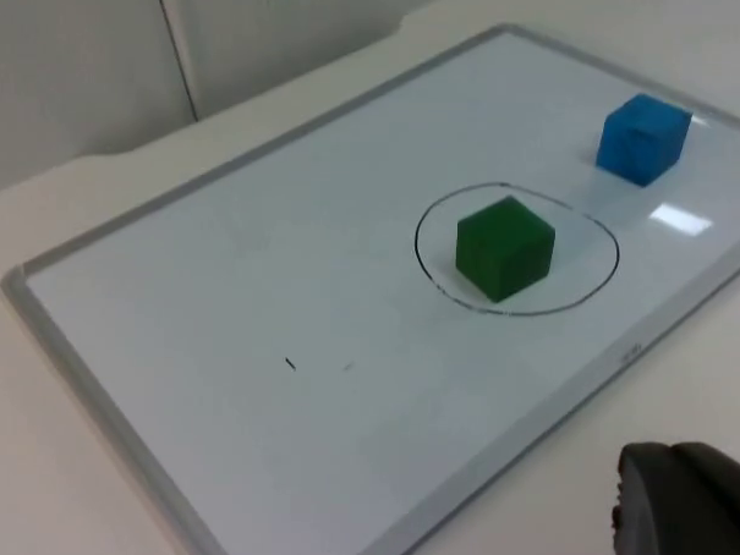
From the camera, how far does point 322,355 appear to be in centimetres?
52.5

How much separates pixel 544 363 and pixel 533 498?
10.1 centimetres

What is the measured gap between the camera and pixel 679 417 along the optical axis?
470 mm

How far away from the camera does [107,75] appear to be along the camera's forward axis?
72.9cm

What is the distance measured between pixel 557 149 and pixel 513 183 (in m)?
0.06

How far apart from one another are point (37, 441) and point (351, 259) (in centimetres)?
25.7

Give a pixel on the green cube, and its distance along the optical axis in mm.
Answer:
(504, 247), 516 mm

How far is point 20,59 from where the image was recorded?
671mm

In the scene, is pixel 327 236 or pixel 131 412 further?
pixel 327 236

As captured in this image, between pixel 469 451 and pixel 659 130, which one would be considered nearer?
pixel 469 451

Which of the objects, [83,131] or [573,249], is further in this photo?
[83,131]

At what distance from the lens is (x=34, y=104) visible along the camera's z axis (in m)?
0.70

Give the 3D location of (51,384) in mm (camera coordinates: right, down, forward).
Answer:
(-222, 75, 528)

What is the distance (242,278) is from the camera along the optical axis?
1.933 feet

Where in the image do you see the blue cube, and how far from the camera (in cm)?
(641, 137), 60.5 cm

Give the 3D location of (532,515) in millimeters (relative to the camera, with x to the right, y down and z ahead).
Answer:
(93, 136, 429)

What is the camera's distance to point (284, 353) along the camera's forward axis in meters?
0.53

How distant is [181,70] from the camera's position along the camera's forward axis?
0.78 meters

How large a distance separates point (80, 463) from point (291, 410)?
0.447 feet
